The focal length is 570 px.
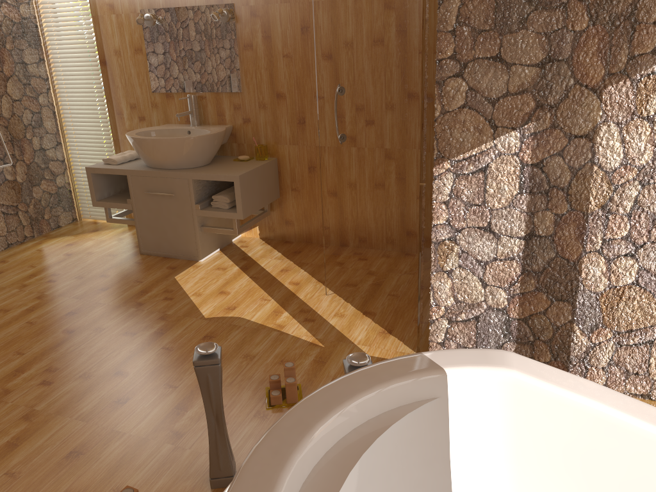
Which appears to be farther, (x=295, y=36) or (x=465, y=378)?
(x=295, y=36)

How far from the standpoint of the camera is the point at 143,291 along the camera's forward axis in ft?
10.5

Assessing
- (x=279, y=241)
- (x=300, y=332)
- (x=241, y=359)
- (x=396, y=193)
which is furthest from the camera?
(x=279, y=241)

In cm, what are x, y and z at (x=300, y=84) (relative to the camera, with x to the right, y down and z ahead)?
(-17, -99, 346)

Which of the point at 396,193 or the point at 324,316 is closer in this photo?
the point at 324,316

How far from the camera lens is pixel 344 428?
1.01m

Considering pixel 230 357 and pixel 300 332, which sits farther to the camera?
pixel 300 332

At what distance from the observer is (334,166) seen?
9.13 feet

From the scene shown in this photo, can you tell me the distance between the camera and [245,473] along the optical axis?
0.86 m

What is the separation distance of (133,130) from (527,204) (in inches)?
105

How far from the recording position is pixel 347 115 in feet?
8.96

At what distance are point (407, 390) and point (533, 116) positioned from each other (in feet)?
3.89

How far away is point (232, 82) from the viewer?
3.62 meters

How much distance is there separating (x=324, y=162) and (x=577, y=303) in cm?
131

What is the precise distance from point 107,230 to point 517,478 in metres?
3.76

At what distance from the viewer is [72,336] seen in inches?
108

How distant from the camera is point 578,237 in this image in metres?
1.96

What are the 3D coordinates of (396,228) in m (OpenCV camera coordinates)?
(0.37, -0.10, 3.08)

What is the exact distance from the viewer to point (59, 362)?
98.7 inches

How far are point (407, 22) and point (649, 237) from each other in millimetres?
1524

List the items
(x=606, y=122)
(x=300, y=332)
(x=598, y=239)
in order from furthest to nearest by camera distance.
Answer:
(x=300, y=332) > (x=598, y=239) > (x=606, y=122)

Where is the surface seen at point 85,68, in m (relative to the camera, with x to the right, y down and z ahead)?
(-1.72, -1.26, 4.03)

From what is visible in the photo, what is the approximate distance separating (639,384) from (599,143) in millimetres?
894
